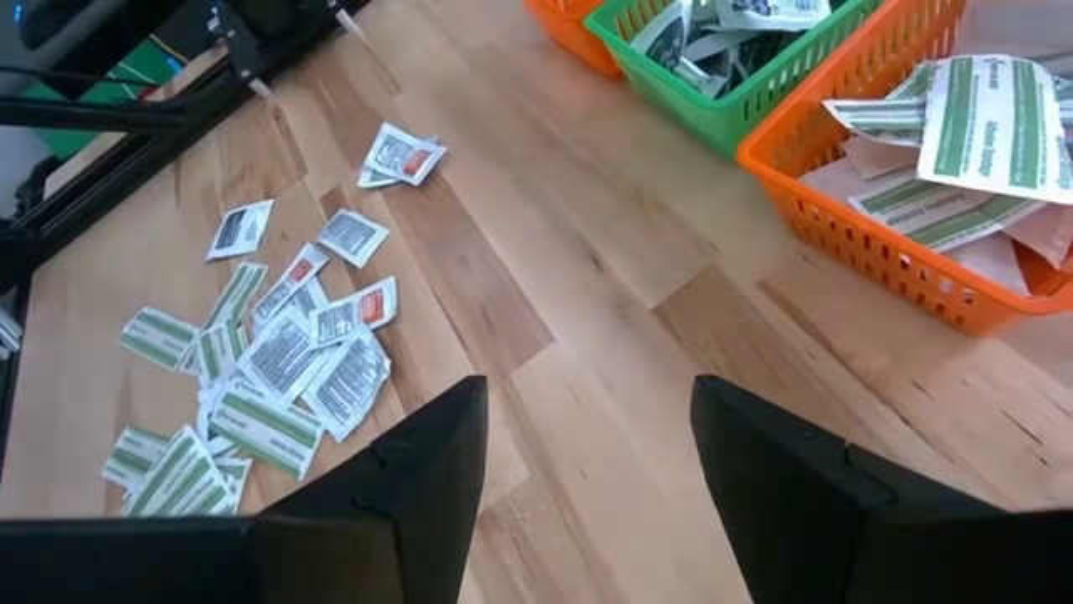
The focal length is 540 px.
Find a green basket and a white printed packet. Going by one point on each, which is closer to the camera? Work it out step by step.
Green basket: pixel (721, 119), depth ~ 23.4 cm
White printed packet: pixel (352, 235), depth ~ 36.6 cm
Depths: 23.4 < 36.6
Closer: green basket
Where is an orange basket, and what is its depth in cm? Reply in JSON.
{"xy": [907, 34], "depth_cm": 22.6}
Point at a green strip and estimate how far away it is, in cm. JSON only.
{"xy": [277, 421], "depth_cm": 31.7}
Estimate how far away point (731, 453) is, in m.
0.088
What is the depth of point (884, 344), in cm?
21.1
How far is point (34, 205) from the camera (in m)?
0.600
